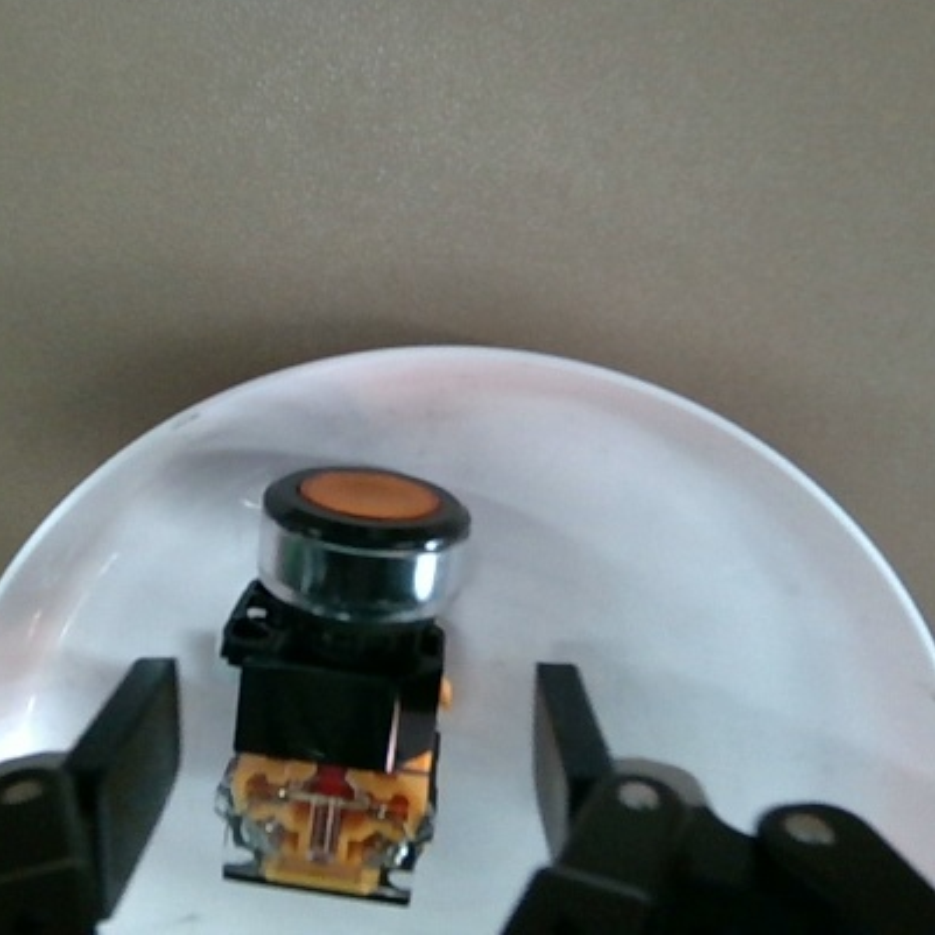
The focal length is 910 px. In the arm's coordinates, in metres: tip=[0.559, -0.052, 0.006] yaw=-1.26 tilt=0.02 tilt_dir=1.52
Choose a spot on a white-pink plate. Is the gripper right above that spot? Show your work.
White-pink plate: pixel (765, 586)
Spot straight below the gripper: (361, 707)
Gap right in the image ≈ 0.073 m
Gap up in the image ≈ 0.022 m
Image right, in the arm's axes = (cos(yaw), sin(yaw)) = (cos(-1.26), sin(-1.26)) = (0.306, -0.952)
Image up, in the arm's axes = (-sin(yaw), cos(yaw)) = (0.952, 0.306)
Move = gap right · image right + gap up · image up = 0.073 · (0.306, -0.952) + 0.022 · (0.952, 0.306) = (0.043, -0.063) m
Goal = tip + move = (0.559, -0.052) + (0.043, -0.063) = (0.602, -0.115) m
Length of the move = √(0.043² + (-0.063)²) = 0.076 m
Lined up (within 0.02 m)? 0.076 ≥ 0.02, so no
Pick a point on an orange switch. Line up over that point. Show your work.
Orange switch: pixel (343, 691)
Spot straight below the gripper: (361, 707)
Gap right in the image ≈ -0.001 m
Gap up in the image ≈ 0.014 m
Image right, in the arm's axes = (cos(yaw), sin(yaw)) = (cos(-1.26), sin(-1.26)) = (0.306, -0.952)
Image up, in the arm's axes = (-sin(yaw), cos(yaw)) = (0.952, 0.306)
Move = gap right · image right + gap up · image up = -0.001 · (0.306, -0.952) + 0.014 · (0.952, 0.306) = (0.013, 0.005) m
Goal = tip + move = (0.559, -0.052) + (0.013, 0.005) = (0.572, -0.047) m
Length of the move = √(0.013² + 0.005²) = 0.014 m
Lined up before moving (within 0.02 m)? 0.014 < 0.02, so yes
